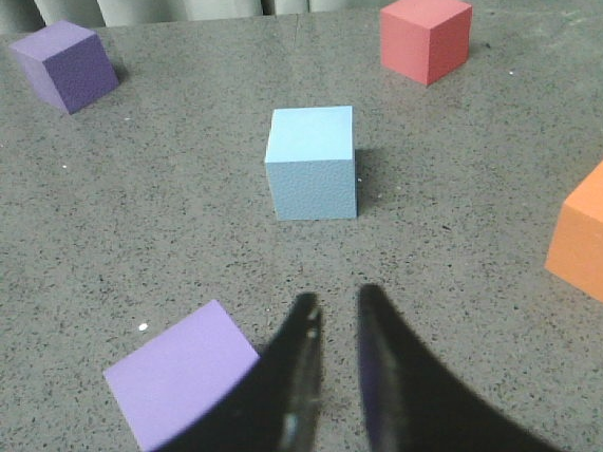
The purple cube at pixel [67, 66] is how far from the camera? Roughly 489 mm from the viewpoint.
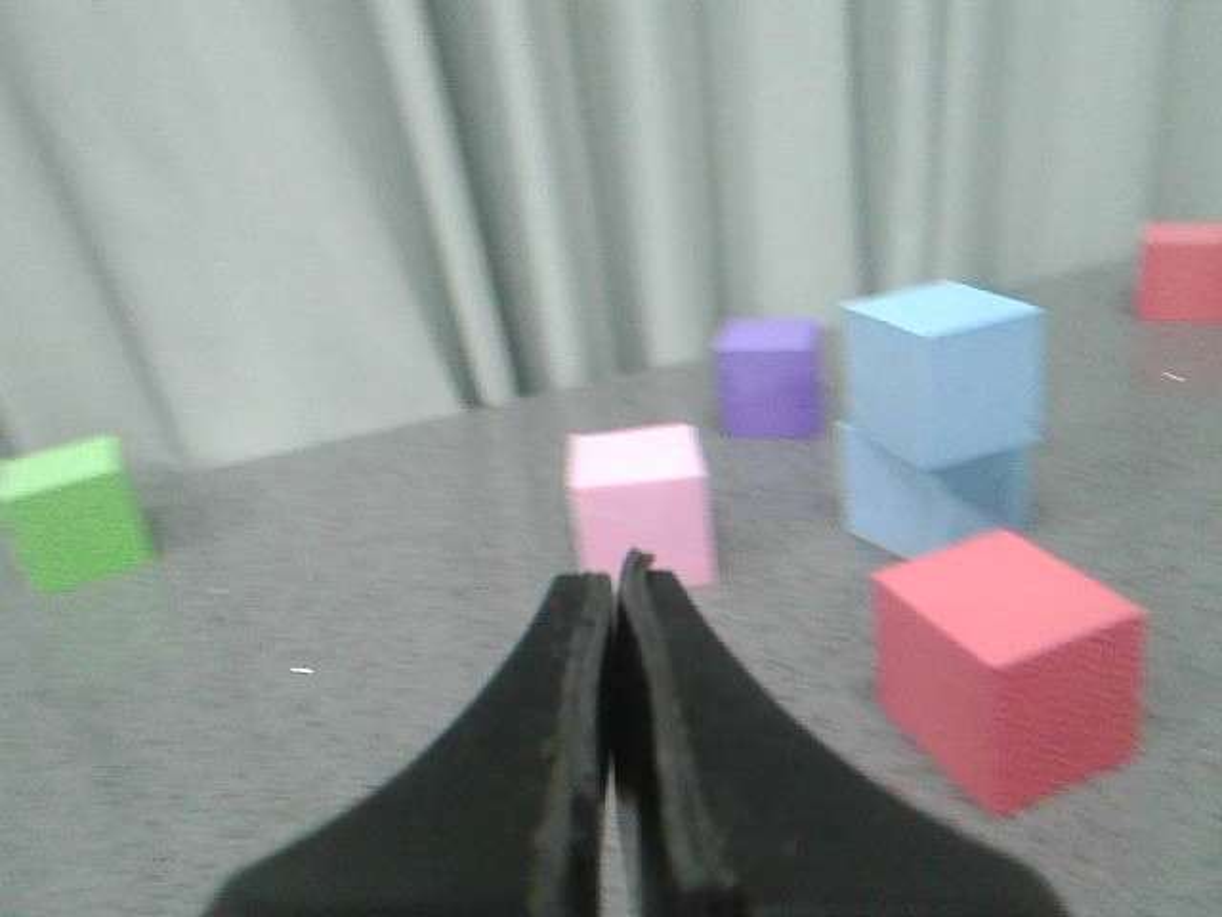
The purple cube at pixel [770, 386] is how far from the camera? Roughly 584 mm from the viewpoint.
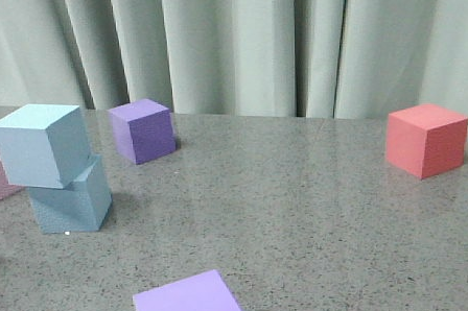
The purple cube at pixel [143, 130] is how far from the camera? Roughly 648 mm from the viewpoint.
